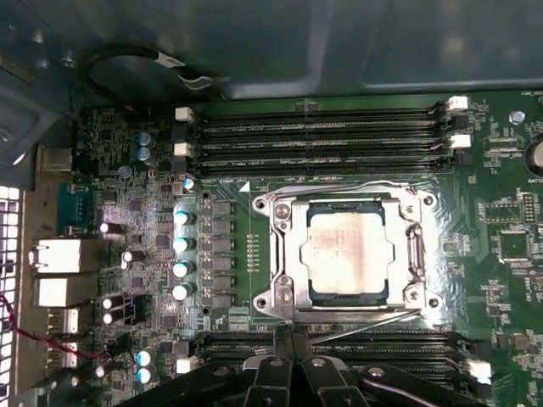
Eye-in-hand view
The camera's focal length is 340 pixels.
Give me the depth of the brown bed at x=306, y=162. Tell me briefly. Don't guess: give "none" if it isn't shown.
none
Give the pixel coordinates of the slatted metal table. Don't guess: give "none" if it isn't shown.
none
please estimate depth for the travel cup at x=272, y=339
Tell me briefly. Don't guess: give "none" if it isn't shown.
none
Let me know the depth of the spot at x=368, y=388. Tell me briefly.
Along the camera's viewing axis, the spot at x=368, y=388 is 4.0 in out.
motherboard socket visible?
yep
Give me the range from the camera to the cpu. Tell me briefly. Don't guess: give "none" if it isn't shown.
The cpu lies at roughly 7.1 in from the camera.
